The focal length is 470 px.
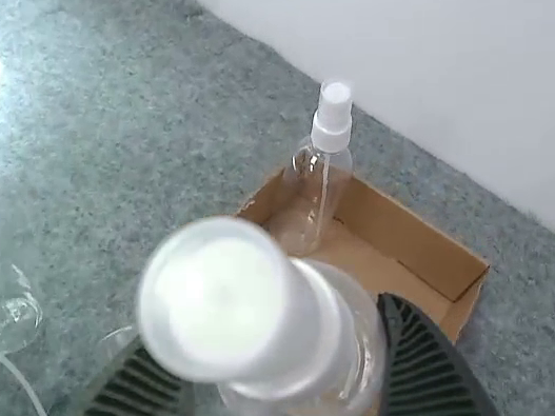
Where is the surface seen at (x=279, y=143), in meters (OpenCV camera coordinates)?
(0.002, -0.058, 0.429)

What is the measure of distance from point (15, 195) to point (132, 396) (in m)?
0.316

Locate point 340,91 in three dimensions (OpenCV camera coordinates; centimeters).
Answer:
(3.4, -6.4, 25.7)

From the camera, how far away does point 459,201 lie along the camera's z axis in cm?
42.6

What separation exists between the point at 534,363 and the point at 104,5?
51.5 centimetres

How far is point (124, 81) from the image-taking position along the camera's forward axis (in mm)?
443

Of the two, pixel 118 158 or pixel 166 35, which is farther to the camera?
pixel 166 35

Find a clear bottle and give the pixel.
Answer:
[266, 321]

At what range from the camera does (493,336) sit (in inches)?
13.80

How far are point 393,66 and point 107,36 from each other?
27.8cm

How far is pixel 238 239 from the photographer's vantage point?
7.0 centimetres

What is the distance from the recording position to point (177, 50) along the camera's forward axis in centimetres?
48.0

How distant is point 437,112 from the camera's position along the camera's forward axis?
1.408 feet

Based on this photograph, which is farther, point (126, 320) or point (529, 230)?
point (529, 230)

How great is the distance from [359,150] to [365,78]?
2.86 inches

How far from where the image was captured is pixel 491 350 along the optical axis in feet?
1.128

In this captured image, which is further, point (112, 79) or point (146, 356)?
point (112, 79)

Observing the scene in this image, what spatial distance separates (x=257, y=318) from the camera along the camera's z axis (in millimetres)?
65
